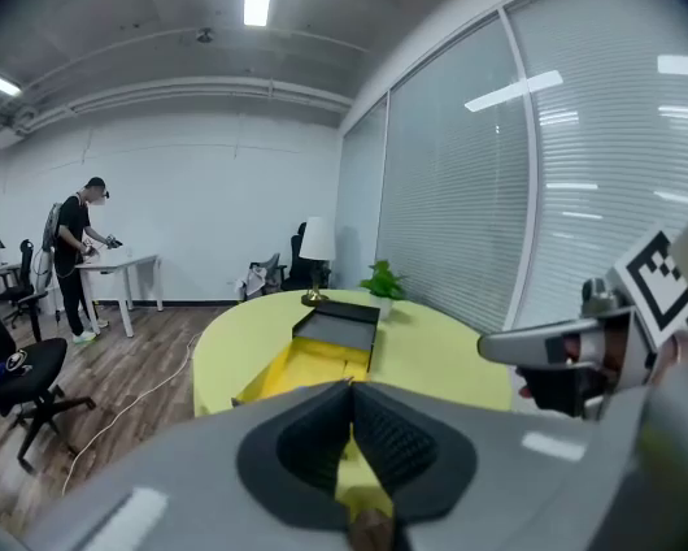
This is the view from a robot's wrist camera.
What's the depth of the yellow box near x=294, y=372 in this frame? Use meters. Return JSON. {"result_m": 0.40}
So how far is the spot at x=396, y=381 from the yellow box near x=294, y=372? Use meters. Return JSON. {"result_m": 0.24}
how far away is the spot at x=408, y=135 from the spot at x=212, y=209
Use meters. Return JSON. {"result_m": 2.37}
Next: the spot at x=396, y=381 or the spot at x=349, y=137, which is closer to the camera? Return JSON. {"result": "spot at x=396, y=381"}
